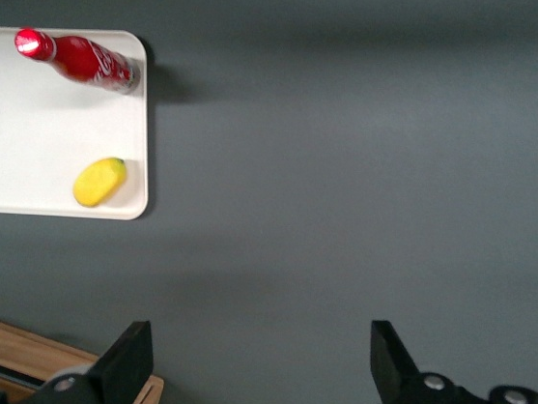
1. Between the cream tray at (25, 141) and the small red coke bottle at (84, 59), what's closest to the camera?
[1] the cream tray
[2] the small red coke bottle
2
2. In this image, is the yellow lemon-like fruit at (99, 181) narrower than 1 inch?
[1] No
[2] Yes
1
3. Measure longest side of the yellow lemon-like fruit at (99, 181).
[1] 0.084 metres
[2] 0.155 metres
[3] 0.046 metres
1
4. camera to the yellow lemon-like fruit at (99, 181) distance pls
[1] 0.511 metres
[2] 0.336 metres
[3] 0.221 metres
1
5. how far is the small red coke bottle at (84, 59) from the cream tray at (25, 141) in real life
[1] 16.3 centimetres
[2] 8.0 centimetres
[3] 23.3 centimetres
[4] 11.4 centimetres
3
